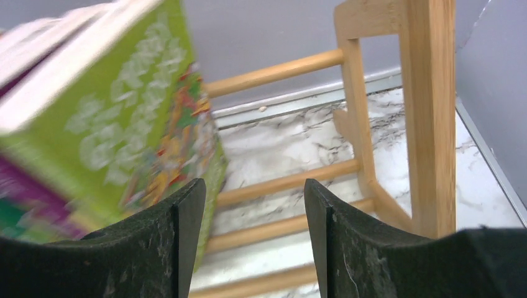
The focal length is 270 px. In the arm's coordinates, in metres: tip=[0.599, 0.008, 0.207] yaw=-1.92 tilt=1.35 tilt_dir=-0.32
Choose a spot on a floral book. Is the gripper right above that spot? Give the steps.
Floral book: at (109, 131)
Going straight down, the gripper lands at: (279, 231)
Error right in the picture ≈ -0.074 m
Error up in the picture ≈ 0.026 m
Picture right, in the arm's axes = (cos(yaw), sin(yaw)) = (cos(-1.92), sin(-1.92)) = (-0.342, -0.940)
Picture up, in the arm's axes = (-sin(yaw), cos(yaw)) = (0.940, -0.342)
Move = error right * picture right + error up * picture up = -0.074 * (-0.342, -0.940) + 0.026 * (0.940, -0.342) = (0.050, 0.061) m
Goal = tip + move = (0.599, 0.008) + (0.050, 0.061) = (0.649, 0.069) m
Distance to move = sqrt(0.050^2 + 0.061^2) = 0.079 m
Lined up (within 0.02 m)? 0.079 >= 0.02, so no
